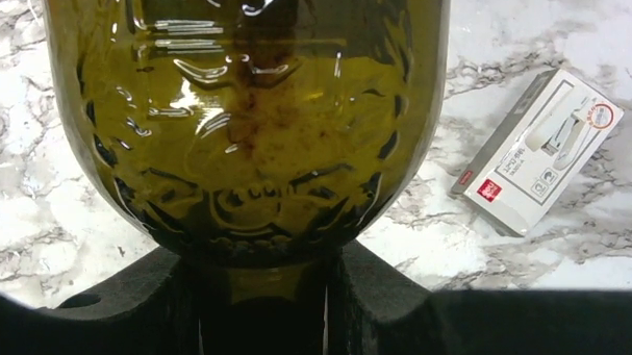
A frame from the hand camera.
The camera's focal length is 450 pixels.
The physical width of the small white box at (555, 128) comes out to six centimetres.
The olive-green embossed wine bottle at (246, 19) lies at a distance from the small white box at (555, 128) of about thirty-one centimetres.
In real life, the small white box at (555, 128) is about eleven centimetres long.
Judging by eye, the olive-green embossed wine bottle at (246, 19) is seven centimetres from the camera.
The camera depth at the small white box at (555, 128) is thirty-one centimetres.
